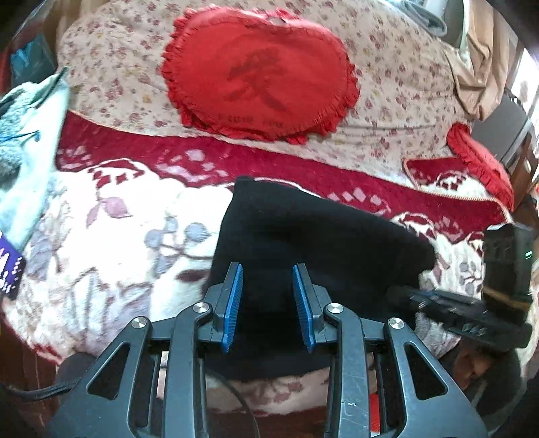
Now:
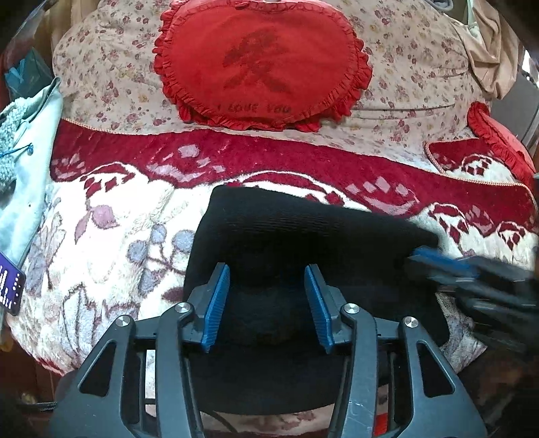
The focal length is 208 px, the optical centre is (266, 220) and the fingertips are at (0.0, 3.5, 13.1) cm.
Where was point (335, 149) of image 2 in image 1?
[319, 162]
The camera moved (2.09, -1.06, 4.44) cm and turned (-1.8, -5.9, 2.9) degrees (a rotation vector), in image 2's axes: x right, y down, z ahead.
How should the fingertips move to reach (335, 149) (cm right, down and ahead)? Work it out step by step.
Same point in image 1: (319, 162)
Lens distortion: small
With the camera's turn undone = (319, 162) rotated by (1.8, 5.9, -2.9) degrees = (340, 150)
Shift in x = 340 − 335 = 5 px, too small to triangulate
Estimated depth ≈ 30.2 cm
Right of the camera ≈ 10.8 cm
Down from the camera ≈ -11.3 cm
Offset = (right, down, depth) − fingertips = (10.8, -11.3, 30.2) − (0.0, 3.5, 13.1) = (10.8, -14.8, 17.1) cm
Between the fingers? no
